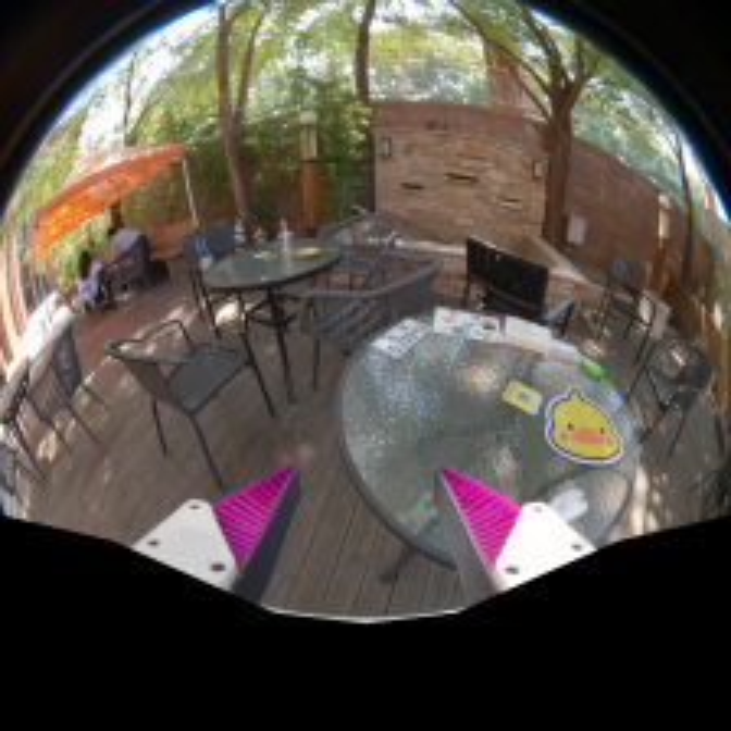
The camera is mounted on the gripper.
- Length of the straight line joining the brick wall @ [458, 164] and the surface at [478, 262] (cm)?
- ~307.4 cm
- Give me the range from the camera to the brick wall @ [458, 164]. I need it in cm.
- ~314.8 cm
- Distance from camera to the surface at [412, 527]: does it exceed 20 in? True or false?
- False
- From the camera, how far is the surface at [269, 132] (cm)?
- ~279.3 cm
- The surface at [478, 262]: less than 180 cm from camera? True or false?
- True
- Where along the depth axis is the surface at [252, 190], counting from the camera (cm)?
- ~354.0 cm
